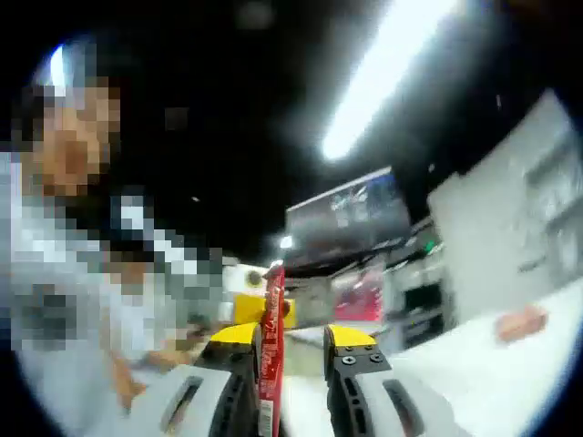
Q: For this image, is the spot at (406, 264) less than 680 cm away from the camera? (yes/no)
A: yes
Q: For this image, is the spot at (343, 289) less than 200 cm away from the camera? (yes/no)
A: yes
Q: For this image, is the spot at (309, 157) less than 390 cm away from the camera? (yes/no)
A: yes
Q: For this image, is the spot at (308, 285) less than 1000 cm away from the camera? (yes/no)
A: yes
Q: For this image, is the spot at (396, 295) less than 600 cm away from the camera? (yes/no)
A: yes
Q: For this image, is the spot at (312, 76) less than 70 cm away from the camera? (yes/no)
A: no
